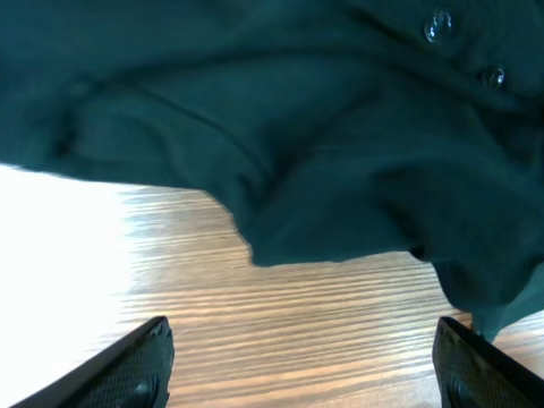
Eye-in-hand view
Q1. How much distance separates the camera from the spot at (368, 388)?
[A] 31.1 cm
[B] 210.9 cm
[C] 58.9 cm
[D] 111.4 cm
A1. A

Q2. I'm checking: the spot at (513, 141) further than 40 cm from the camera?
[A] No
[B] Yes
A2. A

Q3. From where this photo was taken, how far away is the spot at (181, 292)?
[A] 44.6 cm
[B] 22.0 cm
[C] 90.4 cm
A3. B

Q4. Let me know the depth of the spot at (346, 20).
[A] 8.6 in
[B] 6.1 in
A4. B

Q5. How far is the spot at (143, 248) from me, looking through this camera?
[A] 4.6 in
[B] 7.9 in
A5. B

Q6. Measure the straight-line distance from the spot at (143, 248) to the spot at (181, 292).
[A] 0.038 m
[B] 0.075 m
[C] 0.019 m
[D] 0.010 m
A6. A

